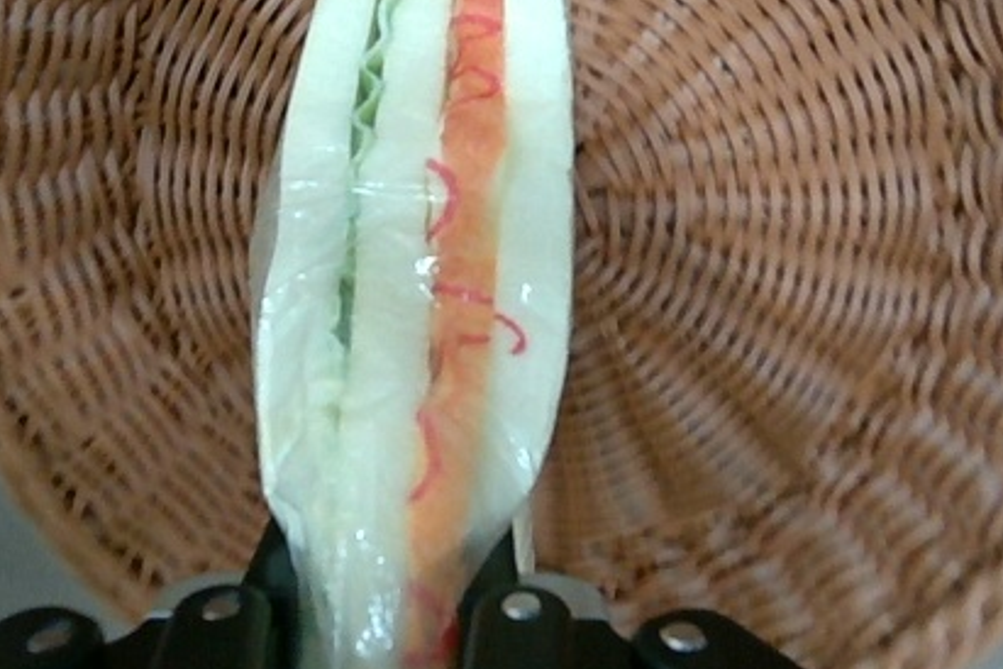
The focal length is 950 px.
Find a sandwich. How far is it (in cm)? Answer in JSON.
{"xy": [418, 340], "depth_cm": 14.0}
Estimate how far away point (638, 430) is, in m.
0.262
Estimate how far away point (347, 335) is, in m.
0.140
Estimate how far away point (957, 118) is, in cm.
23.3
